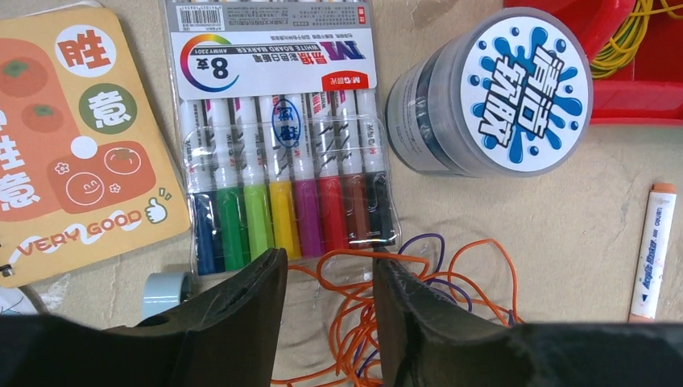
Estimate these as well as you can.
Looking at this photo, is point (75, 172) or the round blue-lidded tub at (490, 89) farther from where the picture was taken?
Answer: Point (75, 172).
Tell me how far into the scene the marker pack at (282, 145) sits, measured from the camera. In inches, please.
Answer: ~6.6 in.
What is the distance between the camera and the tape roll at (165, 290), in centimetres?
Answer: ~14.9 cm.
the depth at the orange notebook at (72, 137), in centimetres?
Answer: ~14.6 cm.
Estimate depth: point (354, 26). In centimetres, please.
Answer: ~16.9 cm.
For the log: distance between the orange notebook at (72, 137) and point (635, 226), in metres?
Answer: ~0.336 m.
